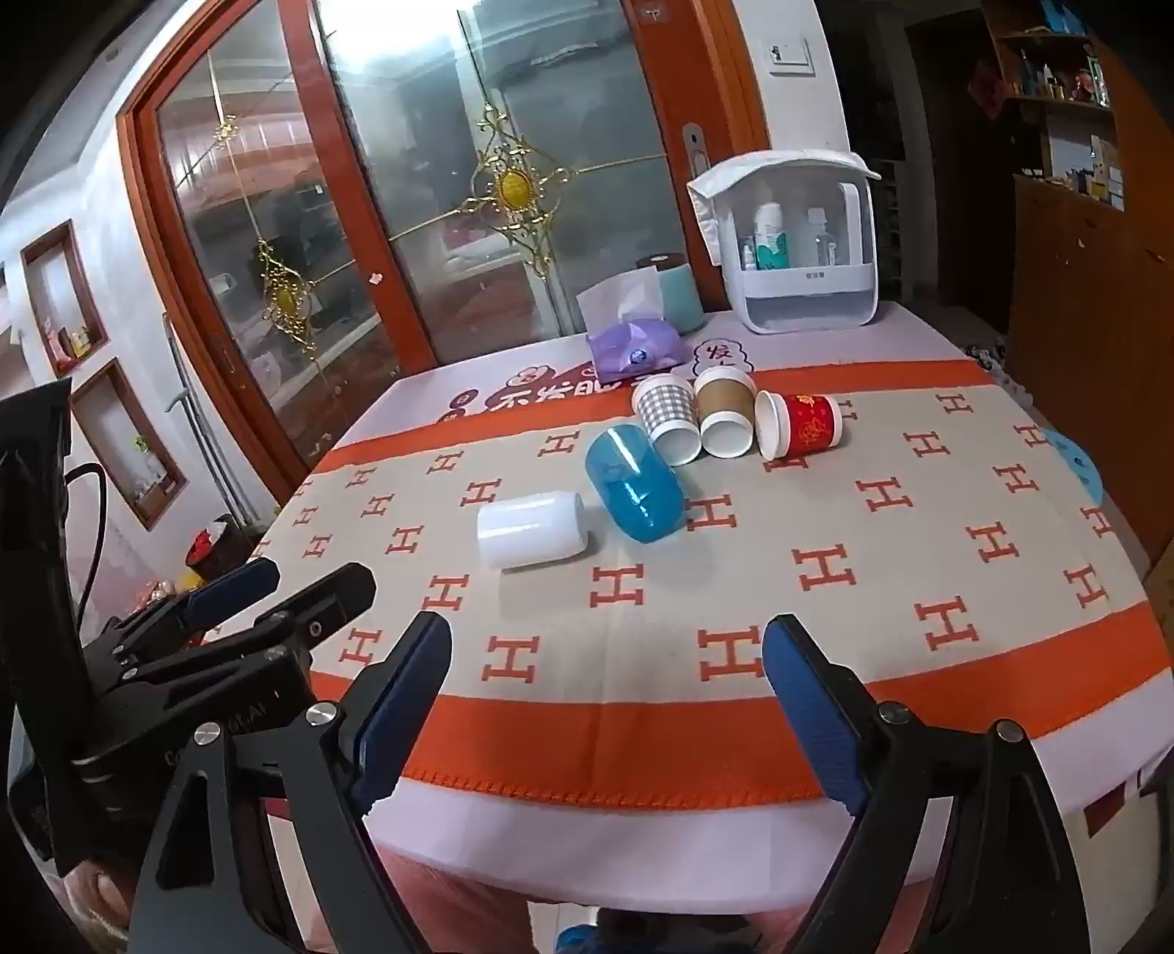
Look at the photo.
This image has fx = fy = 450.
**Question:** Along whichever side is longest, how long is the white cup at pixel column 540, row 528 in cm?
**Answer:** 9.9 cm

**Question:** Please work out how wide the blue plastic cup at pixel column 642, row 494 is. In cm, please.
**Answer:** 6.9 cm

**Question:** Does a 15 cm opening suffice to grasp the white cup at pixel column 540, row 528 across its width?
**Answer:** yes

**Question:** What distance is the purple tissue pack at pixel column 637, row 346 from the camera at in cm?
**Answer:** 64.3 cm

